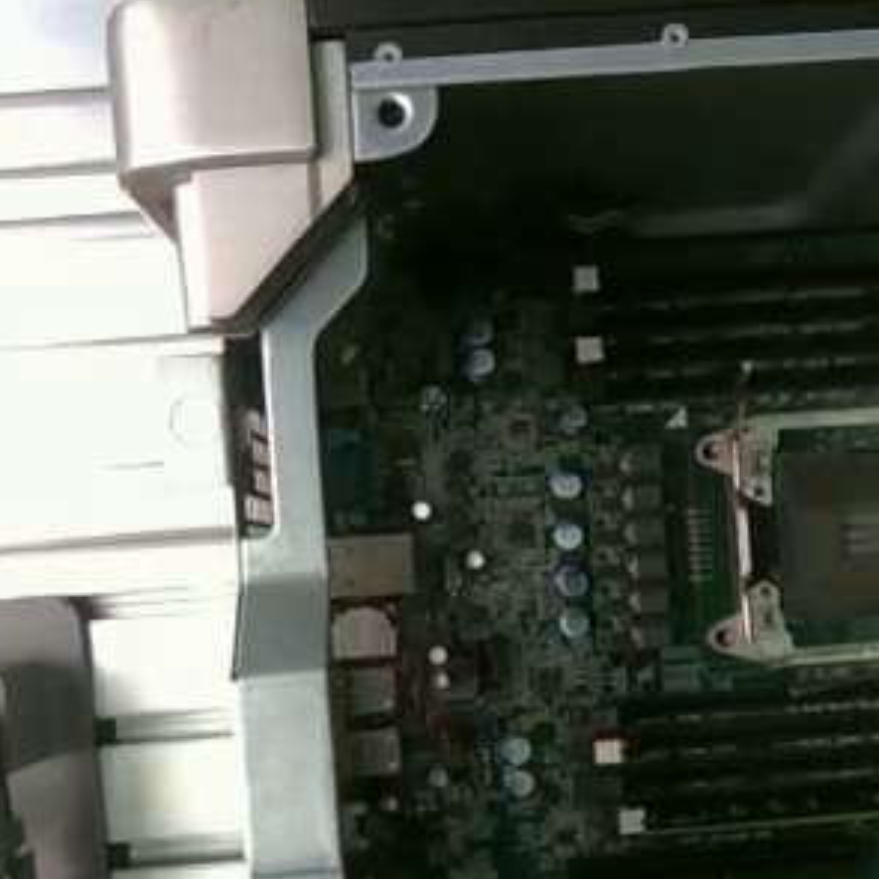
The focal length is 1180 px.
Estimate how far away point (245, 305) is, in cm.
20.6
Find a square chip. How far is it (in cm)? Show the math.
Position in the image: (871, 519)
Endpoints: (873, 448), (873, 615)
Span in pixels = 615 - 448 = 167 px
Physical span ~ 5.0 cm
Depth = focal length * physical span / span in pixels = 1180 * 5.0 / 167 = 35.3 cm
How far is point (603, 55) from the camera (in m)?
0.203
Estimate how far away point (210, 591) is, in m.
0.371
